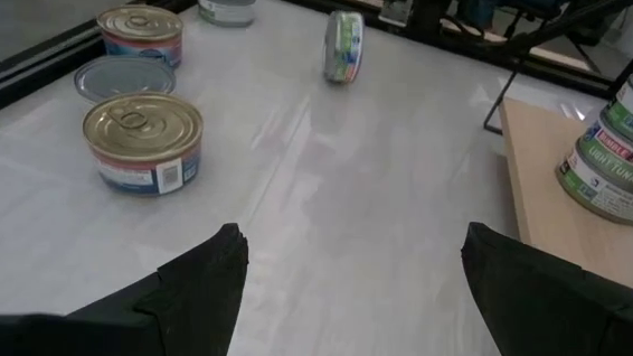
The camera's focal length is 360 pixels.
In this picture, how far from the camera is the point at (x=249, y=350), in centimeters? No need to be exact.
22 centimeters
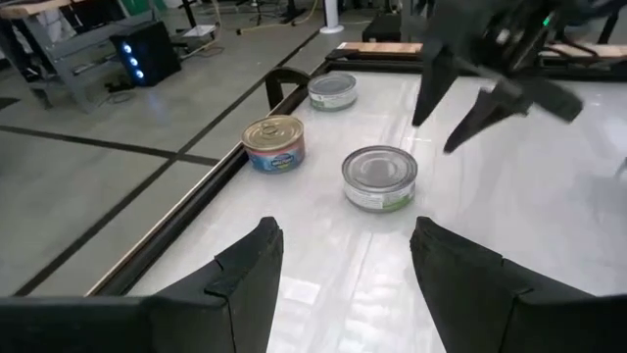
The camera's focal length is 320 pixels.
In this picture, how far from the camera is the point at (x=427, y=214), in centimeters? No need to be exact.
35 centimeters
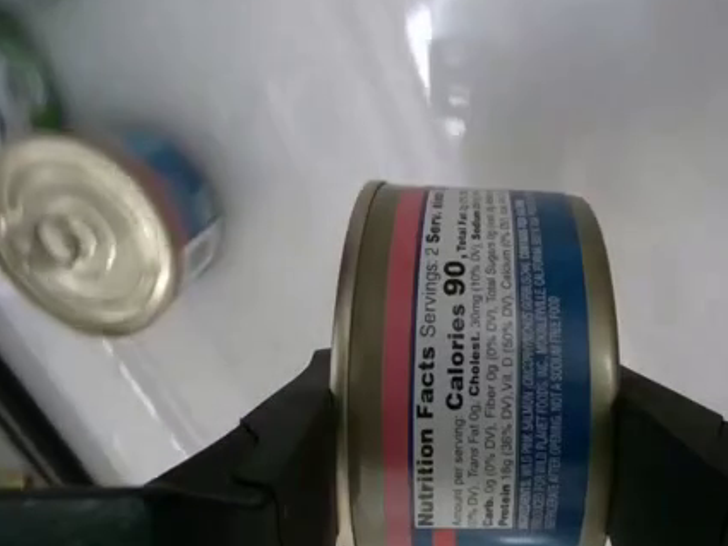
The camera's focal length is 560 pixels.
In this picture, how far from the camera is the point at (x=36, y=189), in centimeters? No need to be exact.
21 centimeters
